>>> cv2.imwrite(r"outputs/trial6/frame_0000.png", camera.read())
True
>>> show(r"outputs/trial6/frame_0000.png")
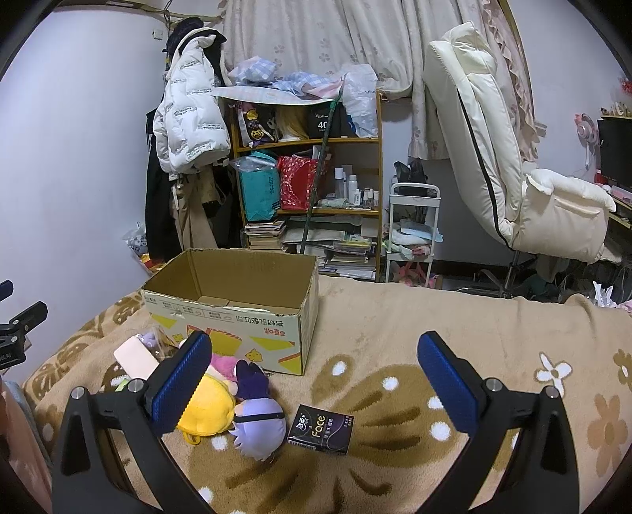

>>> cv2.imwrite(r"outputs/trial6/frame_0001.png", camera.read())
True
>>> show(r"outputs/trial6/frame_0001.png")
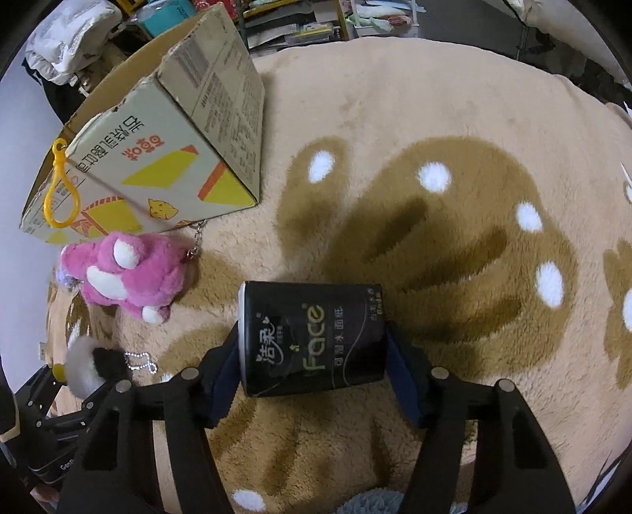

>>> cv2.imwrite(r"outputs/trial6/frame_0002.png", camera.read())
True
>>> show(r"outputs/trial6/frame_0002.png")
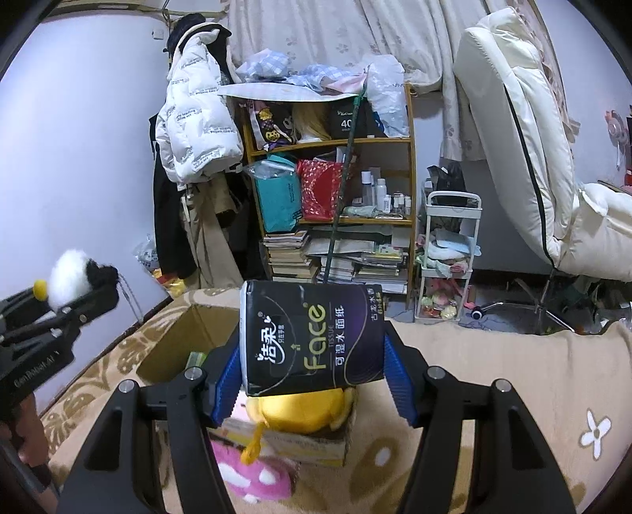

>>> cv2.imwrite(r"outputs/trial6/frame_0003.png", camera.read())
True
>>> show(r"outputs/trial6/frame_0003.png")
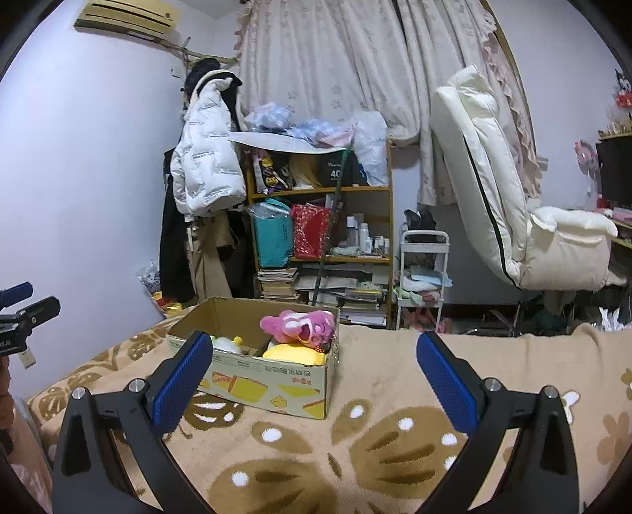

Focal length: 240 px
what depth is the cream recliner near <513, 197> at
Around 50.2 cm
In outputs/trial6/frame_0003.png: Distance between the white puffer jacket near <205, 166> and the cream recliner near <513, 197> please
Around 108.7 cm
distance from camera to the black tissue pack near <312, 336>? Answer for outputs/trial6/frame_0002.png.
Around 9.4 cm
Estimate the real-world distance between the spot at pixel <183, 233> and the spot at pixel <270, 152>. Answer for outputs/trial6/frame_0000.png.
Around 60.1 cm
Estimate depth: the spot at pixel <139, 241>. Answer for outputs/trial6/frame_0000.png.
Around 103.3 cm
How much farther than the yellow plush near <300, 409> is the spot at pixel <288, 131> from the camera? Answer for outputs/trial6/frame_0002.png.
Around 73.8 cm
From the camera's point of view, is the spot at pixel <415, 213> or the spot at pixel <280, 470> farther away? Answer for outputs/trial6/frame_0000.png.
The spot at pixel <415, 213>
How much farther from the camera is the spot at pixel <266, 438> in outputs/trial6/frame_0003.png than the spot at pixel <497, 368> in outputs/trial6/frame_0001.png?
16.8 cm
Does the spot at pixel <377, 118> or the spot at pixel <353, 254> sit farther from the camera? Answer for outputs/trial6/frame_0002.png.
The spot at pixel <353, 254>
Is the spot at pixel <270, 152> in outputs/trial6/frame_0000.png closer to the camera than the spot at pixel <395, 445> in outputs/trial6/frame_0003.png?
Nope
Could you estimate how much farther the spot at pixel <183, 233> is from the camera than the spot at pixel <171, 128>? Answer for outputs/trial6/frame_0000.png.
Around 39.3 cm
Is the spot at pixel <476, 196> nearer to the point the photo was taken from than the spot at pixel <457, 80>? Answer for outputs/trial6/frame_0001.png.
Yep
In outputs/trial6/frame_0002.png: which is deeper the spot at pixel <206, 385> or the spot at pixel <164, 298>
The spot at pixel <164, 298>
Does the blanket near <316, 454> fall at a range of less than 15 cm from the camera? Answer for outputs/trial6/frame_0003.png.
Nope
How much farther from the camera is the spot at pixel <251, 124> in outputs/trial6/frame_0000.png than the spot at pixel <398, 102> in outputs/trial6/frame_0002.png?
24.2 cm
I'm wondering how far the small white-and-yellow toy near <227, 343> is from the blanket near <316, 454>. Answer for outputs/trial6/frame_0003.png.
Around 22.9 cm
